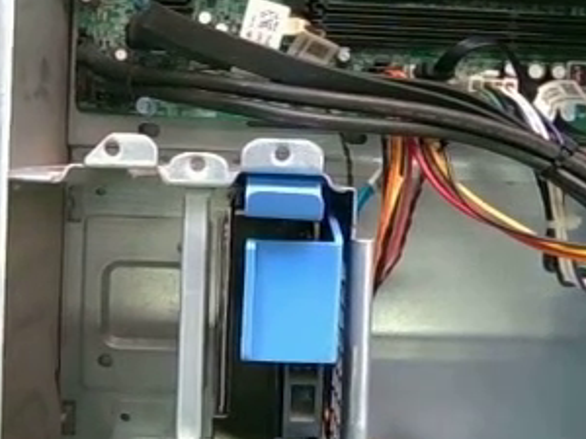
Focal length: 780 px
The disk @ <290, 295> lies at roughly 16.6 centimetres from the camera.
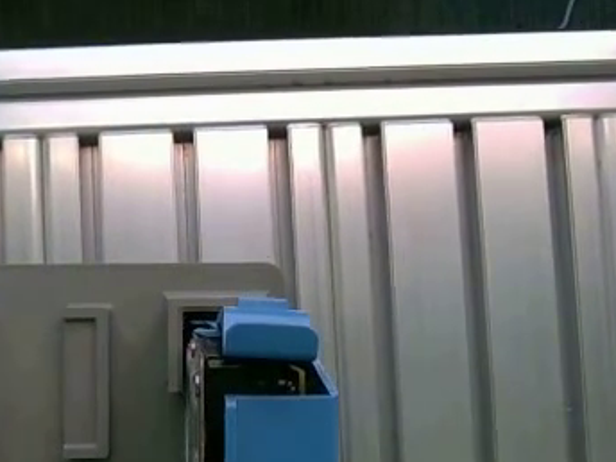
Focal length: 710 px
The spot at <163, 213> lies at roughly 28.8 centimetres from the camera.
